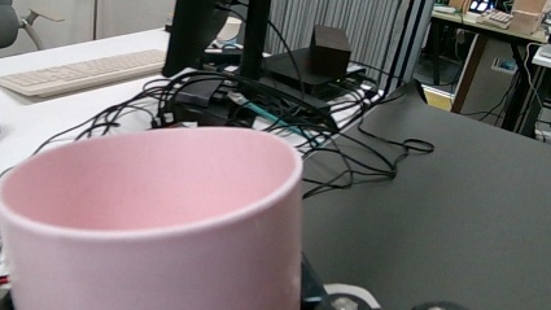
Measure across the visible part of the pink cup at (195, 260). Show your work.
Actual size ≈ 6.0 cm
Edges: (8, 260), (300, 260)
Apparent size = 300 − 8 = 292 px
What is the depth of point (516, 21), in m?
2.371
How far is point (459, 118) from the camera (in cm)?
117.0
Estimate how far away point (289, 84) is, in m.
1.129
